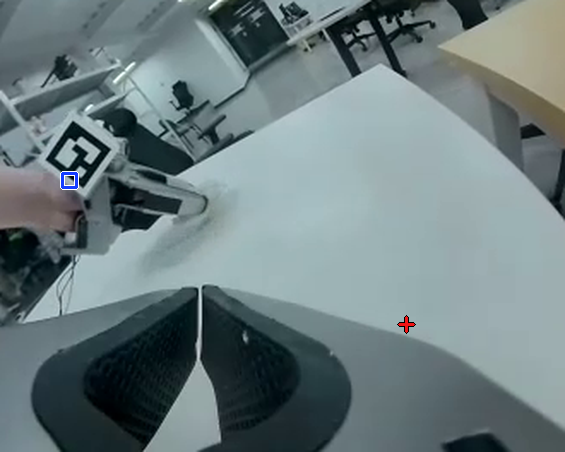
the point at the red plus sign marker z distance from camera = 0.15 meters
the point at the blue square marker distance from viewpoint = 0.19 meters
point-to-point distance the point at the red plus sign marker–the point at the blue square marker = 0.29 meters
